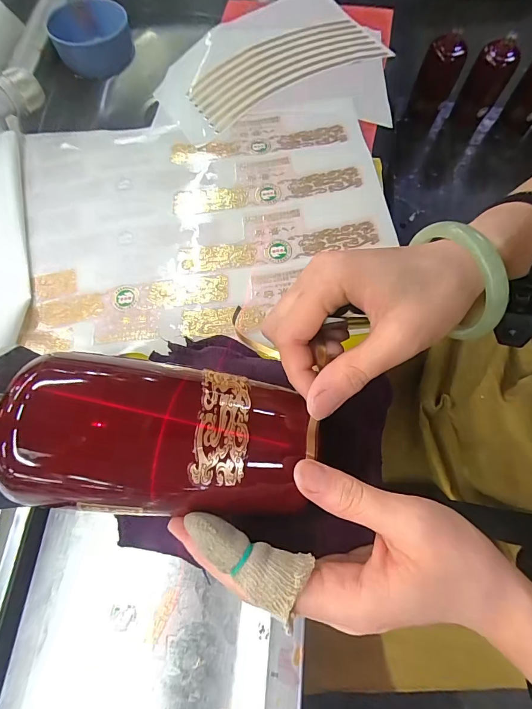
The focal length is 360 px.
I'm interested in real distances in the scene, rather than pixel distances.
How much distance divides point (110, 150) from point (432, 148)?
0.850 metres

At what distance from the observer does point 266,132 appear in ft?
1.288

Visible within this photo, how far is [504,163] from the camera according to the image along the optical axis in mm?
896

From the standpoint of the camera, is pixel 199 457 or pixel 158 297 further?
pixel 158 297

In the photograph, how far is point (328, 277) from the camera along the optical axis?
0.189 m

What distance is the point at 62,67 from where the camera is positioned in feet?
1.648

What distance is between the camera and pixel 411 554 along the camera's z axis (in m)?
0.173

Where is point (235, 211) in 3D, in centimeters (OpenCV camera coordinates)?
(-3.1, -14.2, 35.6)

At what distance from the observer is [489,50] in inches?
31.58

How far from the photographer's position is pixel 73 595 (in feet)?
0.871

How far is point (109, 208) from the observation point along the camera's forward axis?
360mm

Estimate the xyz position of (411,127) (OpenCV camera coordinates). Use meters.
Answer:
(0.391, -0.610, 0.954)

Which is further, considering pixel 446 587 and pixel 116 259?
pixel 116 259

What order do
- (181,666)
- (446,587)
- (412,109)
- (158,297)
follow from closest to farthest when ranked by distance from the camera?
(446,587) < (181,666) < (158,297) < (412,109)

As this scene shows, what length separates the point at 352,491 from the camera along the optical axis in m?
0.183

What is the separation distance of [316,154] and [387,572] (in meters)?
0.377

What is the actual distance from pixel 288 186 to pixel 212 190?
0.078 metres

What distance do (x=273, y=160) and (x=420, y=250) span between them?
0.238 m

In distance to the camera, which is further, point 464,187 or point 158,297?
point 464,187

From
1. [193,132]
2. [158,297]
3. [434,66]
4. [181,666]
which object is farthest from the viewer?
[434,66]

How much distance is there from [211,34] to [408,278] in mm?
477

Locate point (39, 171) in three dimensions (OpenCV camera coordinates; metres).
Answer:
(-0.241, -0.194, 0.375)

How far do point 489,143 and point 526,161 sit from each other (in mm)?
100
